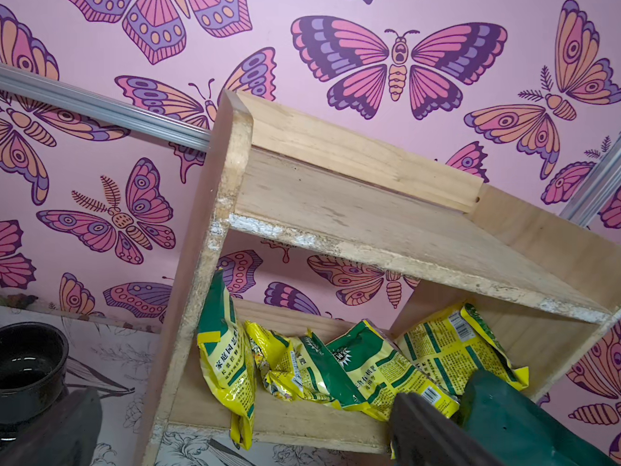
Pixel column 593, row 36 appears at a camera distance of 65.9cm.
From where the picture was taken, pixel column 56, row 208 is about 48.4cm away.
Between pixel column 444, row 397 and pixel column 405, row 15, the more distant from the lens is pixel column 405, row 15.
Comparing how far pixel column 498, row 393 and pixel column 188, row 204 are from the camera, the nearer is pixel column 498, row 393.
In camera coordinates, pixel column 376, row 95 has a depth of 59.5cm.
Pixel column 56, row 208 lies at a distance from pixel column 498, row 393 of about 69.3cm.
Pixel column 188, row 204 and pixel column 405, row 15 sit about 47.4cm from each other.
